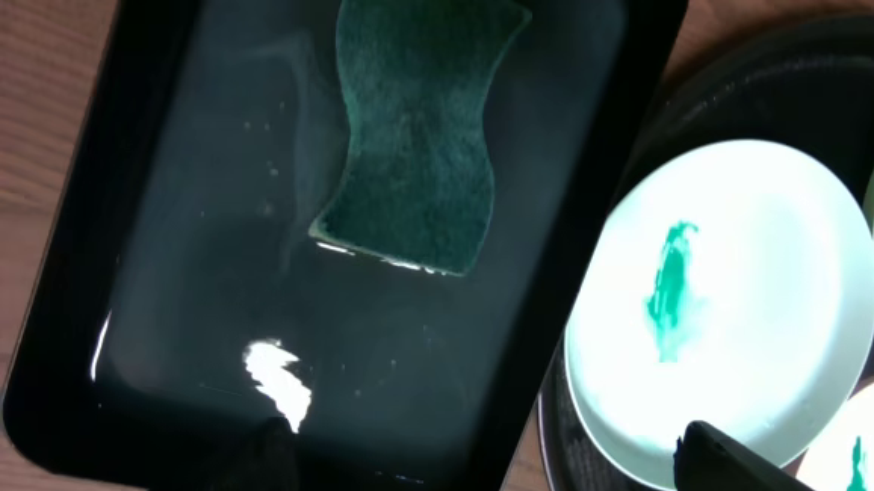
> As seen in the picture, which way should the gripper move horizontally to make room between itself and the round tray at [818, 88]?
Left.
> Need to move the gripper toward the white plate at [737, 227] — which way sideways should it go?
Right.
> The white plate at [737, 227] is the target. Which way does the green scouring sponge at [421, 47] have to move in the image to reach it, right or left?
Right.
